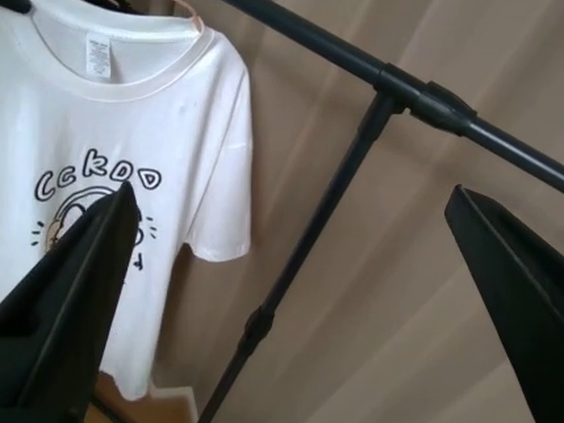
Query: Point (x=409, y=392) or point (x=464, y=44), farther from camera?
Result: point (x=409, y=392)
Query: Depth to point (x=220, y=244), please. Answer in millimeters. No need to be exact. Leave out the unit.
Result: 757
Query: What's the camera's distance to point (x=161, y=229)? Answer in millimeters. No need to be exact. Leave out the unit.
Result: 694
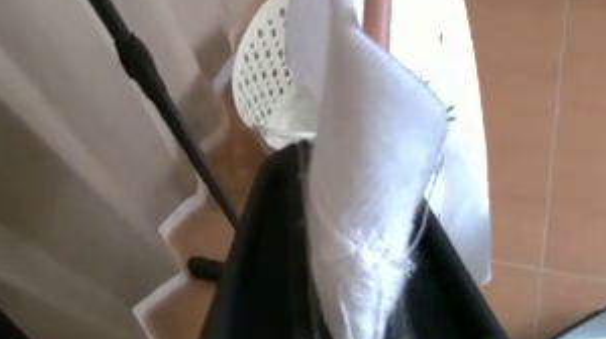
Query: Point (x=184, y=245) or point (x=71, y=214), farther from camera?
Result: point (x=184, y=245)
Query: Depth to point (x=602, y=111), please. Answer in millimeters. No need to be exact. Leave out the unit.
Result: 1433
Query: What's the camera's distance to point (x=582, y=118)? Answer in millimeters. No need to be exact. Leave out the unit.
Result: 1436
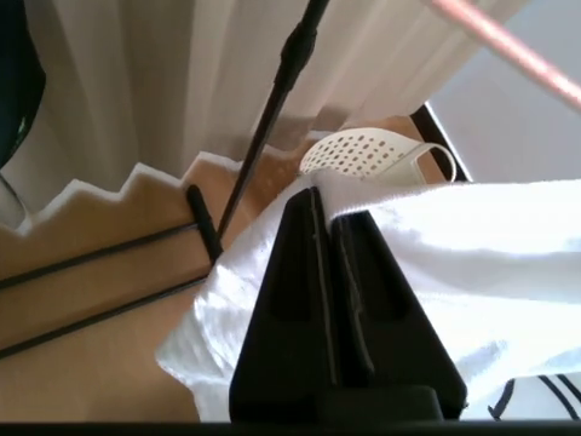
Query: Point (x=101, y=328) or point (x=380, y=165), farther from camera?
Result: point (x=380, y=165)
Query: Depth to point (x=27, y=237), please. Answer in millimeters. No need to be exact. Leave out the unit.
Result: 1023
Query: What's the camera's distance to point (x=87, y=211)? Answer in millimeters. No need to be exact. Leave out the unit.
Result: 1101
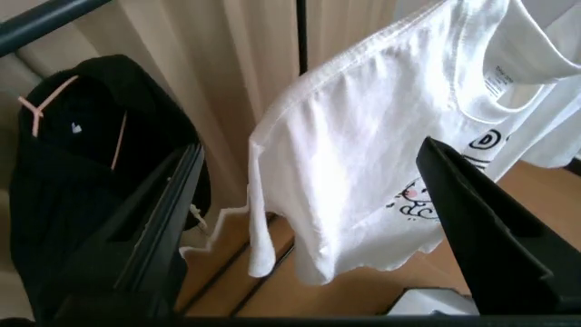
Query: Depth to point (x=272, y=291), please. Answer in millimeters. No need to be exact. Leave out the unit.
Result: 1237
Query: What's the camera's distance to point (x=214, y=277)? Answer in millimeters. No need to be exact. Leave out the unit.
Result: 1274
